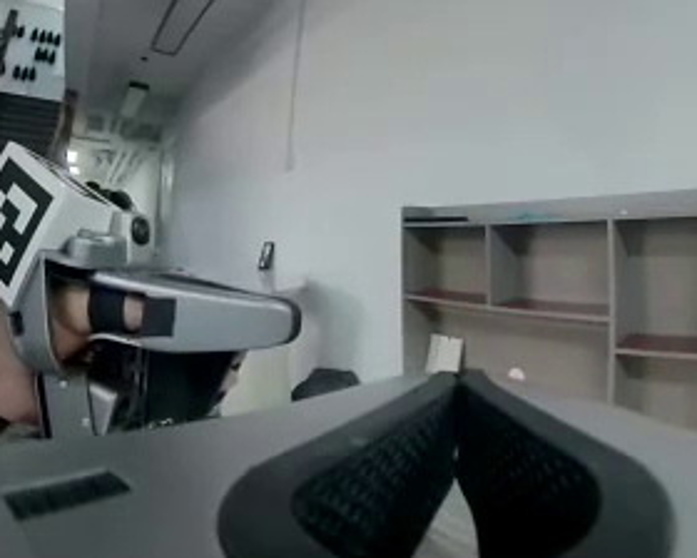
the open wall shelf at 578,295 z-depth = 2.7 feet
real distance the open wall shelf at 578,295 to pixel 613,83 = 1.8 feet
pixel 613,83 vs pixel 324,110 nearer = Pixel 613,83
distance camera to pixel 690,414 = 2.1 feet
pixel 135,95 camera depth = 11.6 feet
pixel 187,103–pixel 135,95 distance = 2.2 feet
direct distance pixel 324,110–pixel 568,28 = 4.0 feet
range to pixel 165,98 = 15.2 feet
